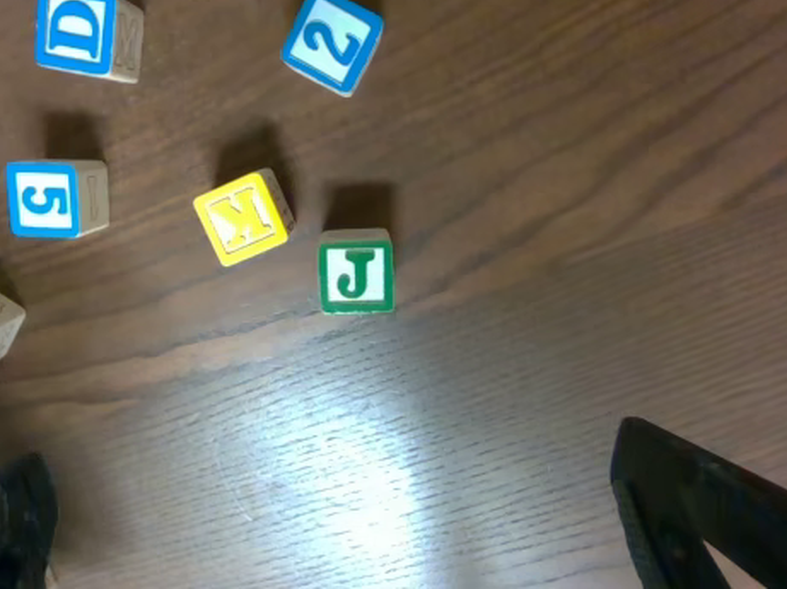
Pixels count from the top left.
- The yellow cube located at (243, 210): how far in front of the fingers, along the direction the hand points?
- Approximately 14 cm
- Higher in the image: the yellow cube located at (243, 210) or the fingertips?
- The yellow cube located at (243, 210)
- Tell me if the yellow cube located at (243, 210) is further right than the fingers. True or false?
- False
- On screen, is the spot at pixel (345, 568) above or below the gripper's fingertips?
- Below
